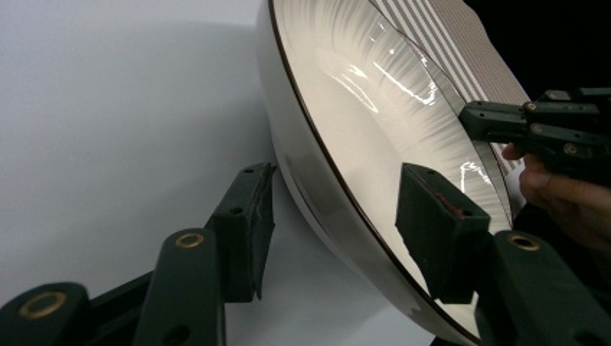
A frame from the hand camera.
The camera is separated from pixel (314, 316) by 14.9 centimeters.
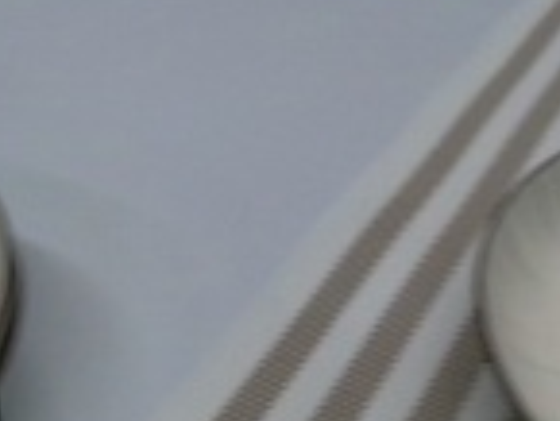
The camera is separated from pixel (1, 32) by 41.1 centimeters.
